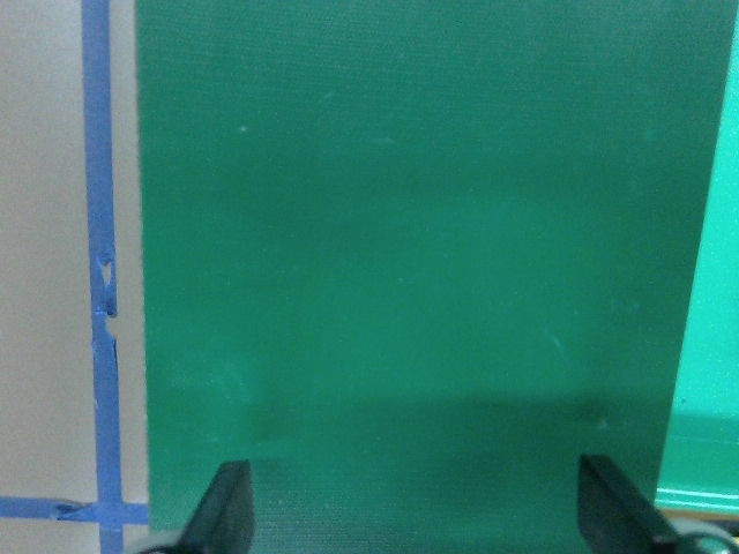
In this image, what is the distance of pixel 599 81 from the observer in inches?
5.42

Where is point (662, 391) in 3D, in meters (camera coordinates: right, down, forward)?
(0.083, 0.033, 0.154)

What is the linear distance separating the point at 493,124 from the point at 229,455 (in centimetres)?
11.6

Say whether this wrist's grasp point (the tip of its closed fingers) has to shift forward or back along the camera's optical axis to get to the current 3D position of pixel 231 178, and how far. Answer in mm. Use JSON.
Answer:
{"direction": "back", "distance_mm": 21}

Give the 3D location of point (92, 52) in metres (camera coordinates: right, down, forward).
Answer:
(-0.104, -0.084, 0.199)

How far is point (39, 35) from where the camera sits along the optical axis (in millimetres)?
198

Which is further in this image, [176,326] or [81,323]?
[81,323]

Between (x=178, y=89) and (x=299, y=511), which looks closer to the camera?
(x=178, y=89)

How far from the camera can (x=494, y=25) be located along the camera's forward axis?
13.5 cm

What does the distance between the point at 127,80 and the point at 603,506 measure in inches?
8.22

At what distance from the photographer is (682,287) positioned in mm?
148

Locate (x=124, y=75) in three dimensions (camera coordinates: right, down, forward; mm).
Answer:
(-93, -76, 201)

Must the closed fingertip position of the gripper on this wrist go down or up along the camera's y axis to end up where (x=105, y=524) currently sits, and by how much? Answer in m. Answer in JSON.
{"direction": "down", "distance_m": 0.050}

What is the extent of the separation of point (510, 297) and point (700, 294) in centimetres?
12.3

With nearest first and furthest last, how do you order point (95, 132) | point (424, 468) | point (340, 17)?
point (340, 17), point (424, 468), point (95, 132)

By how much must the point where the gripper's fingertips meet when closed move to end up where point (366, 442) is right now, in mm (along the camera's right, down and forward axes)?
(-13, -10, -6)

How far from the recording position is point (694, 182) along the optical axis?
0.143 m

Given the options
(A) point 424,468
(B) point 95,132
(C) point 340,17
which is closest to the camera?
(C) point 340,17

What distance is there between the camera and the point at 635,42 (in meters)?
0.136

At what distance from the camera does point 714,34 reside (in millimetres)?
136

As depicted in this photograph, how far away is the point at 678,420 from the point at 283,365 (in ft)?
0.598

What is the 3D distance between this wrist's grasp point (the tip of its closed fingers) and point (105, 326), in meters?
0.138

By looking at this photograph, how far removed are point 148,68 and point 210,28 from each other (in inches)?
0.73

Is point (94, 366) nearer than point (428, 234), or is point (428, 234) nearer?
point (428, 234)

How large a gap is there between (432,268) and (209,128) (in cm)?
6.8

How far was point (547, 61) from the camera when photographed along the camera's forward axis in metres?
0.136

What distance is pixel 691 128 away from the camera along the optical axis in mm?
140
